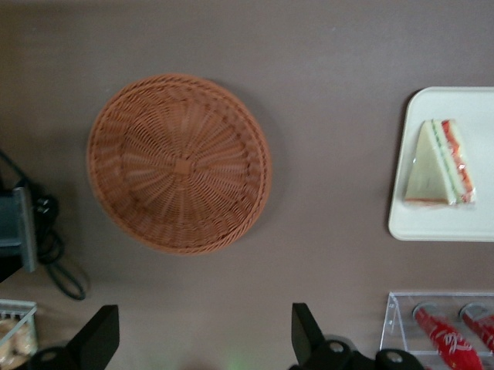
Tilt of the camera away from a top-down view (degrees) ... 17
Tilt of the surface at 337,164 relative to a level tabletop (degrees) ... 0
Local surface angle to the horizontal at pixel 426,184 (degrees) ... 84
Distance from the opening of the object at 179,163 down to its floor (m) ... 0.046
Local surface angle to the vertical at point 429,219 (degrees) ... 90
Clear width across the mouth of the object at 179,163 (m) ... 0.273
